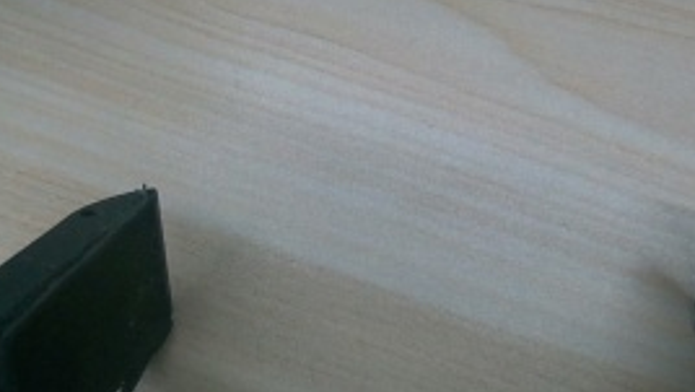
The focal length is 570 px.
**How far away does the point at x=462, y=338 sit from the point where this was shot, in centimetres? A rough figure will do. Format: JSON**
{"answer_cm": 10}

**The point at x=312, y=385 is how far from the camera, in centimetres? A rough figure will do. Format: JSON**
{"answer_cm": 9}

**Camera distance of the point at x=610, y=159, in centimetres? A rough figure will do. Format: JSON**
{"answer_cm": 11}

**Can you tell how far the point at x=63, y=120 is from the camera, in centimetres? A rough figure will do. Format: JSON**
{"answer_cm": 12}

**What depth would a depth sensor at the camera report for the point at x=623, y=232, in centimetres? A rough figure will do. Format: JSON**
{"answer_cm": 10}

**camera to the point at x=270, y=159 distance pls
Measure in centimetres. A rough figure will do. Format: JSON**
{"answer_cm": 11}

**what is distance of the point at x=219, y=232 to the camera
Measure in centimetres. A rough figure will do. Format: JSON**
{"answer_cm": 11}

